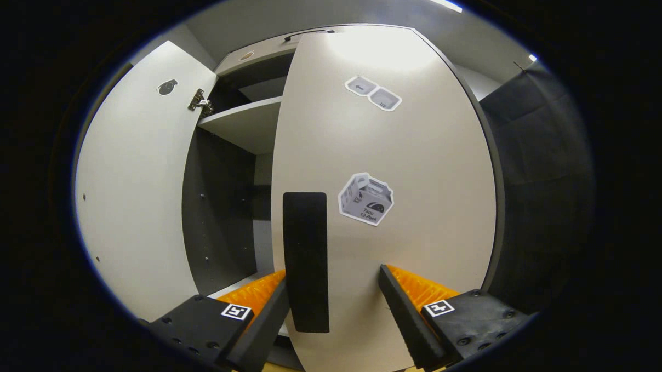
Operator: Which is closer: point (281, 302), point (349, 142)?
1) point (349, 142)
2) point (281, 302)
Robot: 2
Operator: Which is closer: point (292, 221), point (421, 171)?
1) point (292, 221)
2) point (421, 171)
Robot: 1
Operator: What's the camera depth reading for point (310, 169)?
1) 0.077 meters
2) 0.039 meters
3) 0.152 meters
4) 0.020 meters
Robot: 3
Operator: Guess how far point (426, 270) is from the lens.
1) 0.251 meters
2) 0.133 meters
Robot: 2
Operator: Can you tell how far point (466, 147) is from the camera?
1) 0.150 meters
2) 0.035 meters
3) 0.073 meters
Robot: 1
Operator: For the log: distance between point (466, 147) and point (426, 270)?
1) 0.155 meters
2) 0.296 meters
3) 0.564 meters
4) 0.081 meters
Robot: 1
